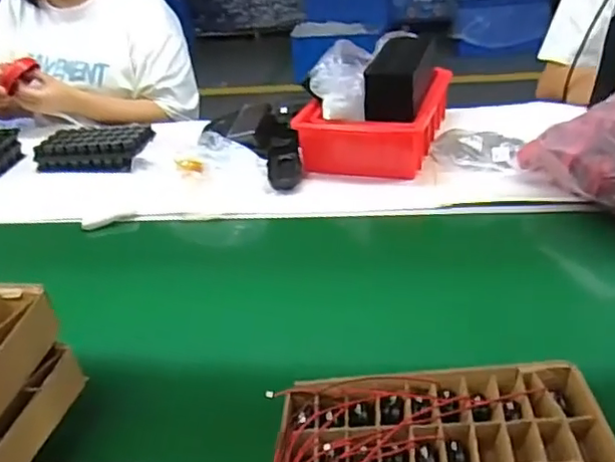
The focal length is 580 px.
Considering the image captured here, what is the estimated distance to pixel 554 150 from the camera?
758 mm

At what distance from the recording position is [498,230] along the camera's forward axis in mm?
931

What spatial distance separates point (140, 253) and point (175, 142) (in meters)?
0.239

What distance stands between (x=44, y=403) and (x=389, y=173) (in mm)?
576

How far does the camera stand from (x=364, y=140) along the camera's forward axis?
0.887 metres

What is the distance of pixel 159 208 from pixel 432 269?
1.500 ft

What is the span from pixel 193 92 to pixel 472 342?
83.4cm

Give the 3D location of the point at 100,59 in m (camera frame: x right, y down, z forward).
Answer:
(-0.464, -0.385, 1.341)

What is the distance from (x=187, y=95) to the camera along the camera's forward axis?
1344 mm

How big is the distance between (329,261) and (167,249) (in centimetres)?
26.4

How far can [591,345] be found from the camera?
0.873 metres

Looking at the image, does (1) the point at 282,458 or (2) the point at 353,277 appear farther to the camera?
(2) the point at 353,277

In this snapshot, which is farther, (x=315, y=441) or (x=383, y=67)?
(x=383, y=67)

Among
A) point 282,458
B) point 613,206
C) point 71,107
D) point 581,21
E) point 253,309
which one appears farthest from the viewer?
point 71,107

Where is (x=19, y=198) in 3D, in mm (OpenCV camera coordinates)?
(-480, -54, 1001)

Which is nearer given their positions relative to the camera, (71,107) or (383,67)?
(383,67)

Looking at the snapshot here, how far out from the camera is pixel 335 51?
101.0 centimetres

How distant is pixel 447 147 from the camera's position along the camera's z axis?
0.889 metres

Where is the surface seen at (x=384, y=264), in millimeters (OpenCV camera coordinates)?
(132, 58, 996)

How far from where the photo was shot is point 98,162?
105.0 cm

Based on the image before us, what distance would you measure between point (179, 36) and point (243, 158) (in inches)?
20.26

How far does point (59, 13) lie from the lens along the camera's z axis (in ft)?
4.474

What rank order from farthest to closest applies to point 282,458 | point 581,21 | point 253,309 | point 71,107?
1. point 71,107
2. point 581,21
3. point 253,309
4. point 282,458
